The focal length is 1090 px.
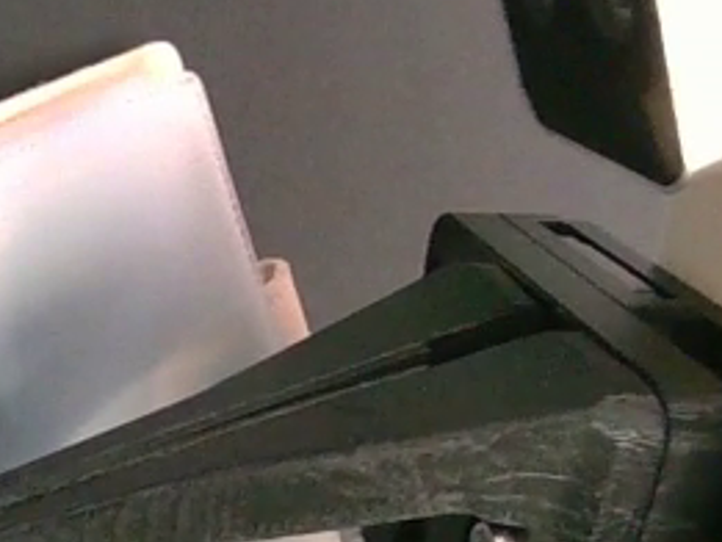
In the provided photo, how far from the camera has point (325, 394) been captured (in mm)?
131

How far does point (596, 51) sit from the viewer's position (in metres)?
0.116

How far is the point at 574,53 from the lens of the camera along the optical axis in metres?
0.120

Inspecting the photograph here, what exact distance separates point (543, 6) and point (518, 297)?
0.120 ft

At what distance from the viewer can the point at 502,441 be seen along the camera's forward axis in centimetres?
11.2

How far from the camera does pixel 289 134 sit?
0.217m

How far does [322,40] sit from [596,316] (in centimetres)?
11.8

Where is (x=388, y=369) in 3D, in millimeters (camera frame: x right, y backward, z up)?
(3, -134, -12)

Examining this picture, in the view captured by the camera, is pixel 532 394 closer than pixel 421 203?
Yes

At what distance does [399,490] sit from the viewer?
11.4 cm

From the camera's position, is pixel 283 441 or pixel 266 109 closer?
pixel 283 441

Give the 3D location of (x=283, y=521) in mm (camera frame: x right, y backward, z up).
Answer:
(-8, -115, -27)

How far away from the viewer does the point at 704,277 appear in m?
0.144

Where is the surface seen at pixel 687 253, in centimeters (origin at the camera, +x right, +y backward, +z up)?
(4.1, -14.6, 0.2)

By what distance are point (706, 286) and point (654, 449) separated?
0.037 metres

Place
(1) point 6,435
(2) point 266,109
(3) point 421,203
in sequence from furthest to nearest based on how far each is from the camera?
1. (3) point 421,203
2. (2) point 266,109
3. (1) point 6,435

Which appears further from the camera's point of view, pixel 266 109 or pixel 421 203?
pixel 421 203

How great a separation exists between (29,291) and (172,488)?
4.2 cm

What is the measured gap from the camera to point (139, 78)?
17.5 centimetres

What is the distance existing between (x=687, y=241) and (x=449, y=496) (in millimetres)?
52

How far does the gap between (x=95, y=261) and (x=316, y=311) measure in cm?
7.3

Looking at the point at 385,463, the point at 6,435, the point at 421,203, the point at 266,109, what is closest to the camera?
the point at 385,463

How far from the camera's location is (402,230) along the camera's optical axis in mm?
259
